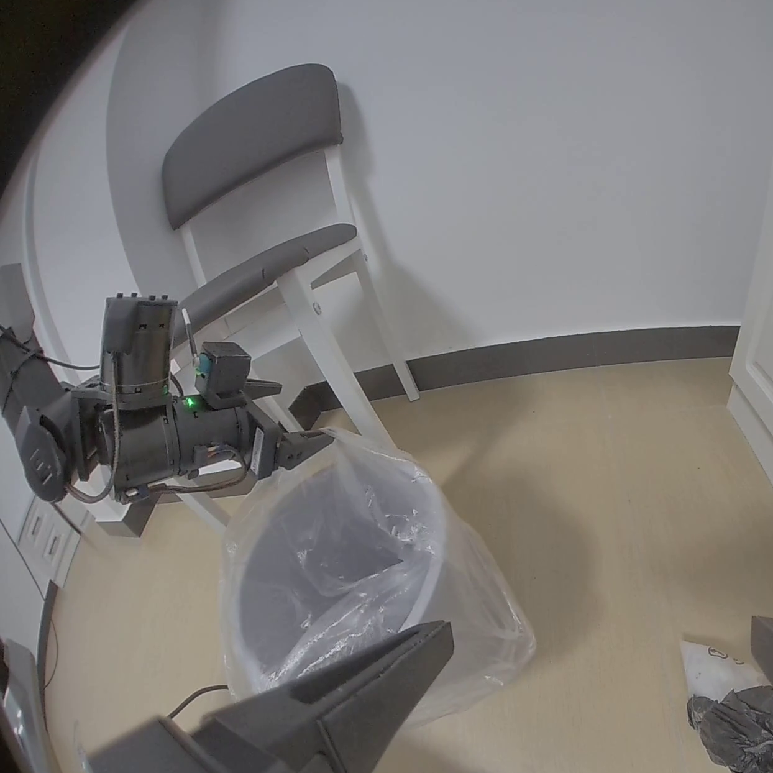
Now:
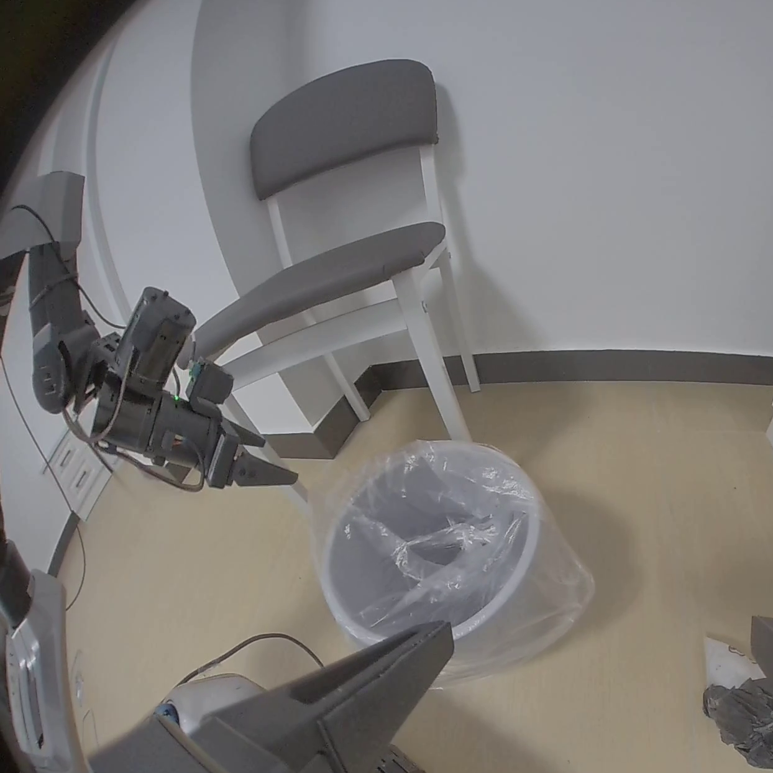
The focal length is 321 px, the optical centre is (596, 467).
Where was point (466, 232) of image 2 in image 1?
[382, 232]
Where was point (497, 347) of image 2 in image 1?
[430, 349]
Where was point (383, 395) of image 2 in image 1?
[322, 416]
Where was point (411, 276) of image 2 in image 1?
[296, 277]
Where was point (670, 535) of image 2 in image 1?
[631, 529]
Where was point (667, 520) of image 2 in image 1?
[626, 513]
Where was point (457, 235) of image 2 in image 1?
[373, 236]
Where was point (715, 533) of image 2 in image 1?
[681, 521]
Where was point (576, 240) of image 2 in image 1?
[498, 223]
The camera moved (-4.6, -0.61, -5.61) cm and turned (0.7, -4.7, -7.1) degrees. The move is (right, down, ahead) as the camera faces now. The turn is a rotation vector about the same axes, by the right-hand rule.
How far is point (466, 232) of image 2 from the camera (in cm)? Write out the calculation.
Same point in image 1: (382, 232)
Lens distortion: too large to triangulate
Depth ≈ 56.8 cm
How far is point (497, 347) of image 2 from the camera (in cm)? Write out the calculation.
Same point in image 1: (430, 349)
Lens distortion: too large to triangulate
Depth ≈ 78.4 cm
